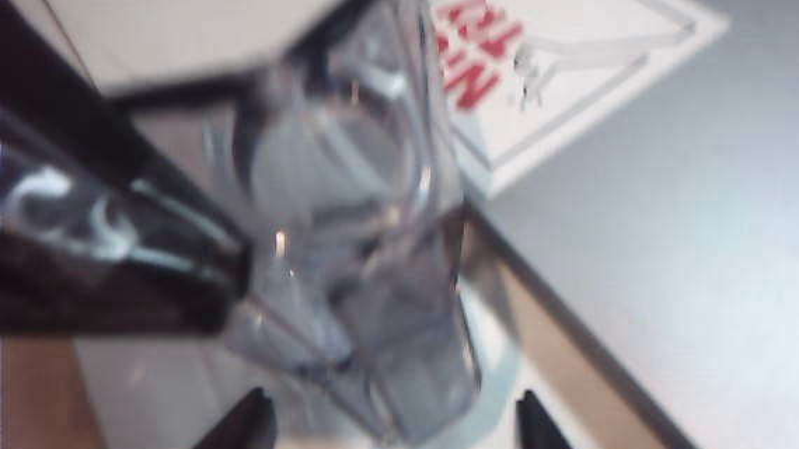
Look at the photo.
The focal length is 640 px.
<question>If the laptop at x=759, y=181 shifted slightly left in the frame, would the horizontal distance between the laptop at x=759, y=181 and the white red-lettered sticker at x=561, y=56 shrink? Answer in JSON.</question>
<answer>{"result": "yes"}</answer>
<question>The gripper is over the white red-lettered sticker at x=561, y=56 and must go to the laptop at x=759, y=181. Which way across the image should it move, right or left? Answer in JSON.</question>
<answer>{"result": "right"}</answer>
